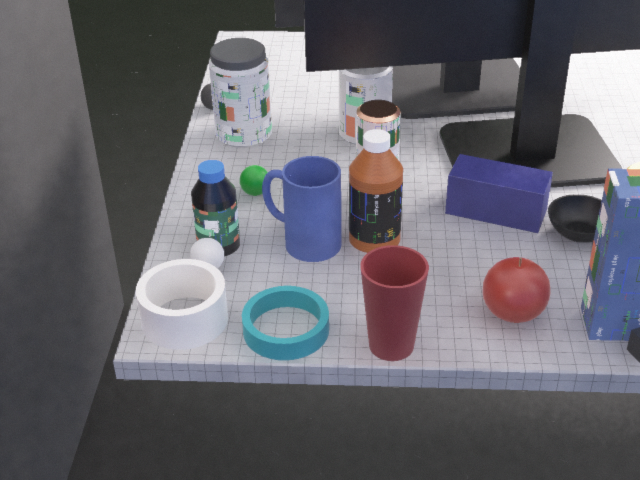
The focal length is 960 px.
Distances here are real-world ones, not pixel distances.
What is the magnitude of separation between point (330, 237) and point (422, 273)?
0.18 meters

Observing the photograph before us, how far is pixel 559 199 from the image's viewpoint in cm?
118.5

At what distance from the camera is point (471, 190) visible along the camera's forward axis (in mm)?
1177

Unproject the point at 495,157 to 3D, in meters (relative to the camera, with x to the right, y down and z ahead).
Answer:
(0.237, -0.111, 1.297)

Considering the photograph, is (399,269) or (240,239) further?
(240,239)

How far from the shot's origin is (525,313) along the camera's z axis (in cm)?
101.4

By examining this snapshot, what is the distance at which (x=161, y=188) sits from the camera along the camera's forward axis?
241.5cm

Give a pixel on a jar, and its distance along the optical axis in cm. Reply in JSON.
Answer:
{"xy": [240, 92], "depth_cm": 128.8}

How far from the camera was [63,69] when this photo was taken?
1.63 metres

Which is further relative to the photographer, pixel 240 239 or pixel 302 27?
pixel 302 27

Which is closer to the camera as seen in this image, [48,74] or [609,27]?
[609,27]

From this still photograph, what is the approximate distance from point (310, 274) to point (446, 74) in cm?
46.2

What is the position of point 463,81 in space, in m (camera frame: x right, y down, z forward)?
(0.214, -0.237, 1.435)

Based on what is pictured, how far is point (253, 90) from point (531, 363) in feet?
1.77

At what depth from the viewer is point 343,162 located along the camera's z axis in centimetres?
131.2

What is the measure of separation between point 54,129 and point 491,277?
86.8 centimetres

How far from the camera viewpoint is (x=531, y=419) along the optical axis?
1784 millimetres

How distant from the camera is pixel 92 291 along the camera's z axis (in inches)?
71.82

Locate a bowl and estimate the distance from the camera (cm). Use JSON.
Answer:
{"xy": [575, 216], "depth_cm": 119.2}
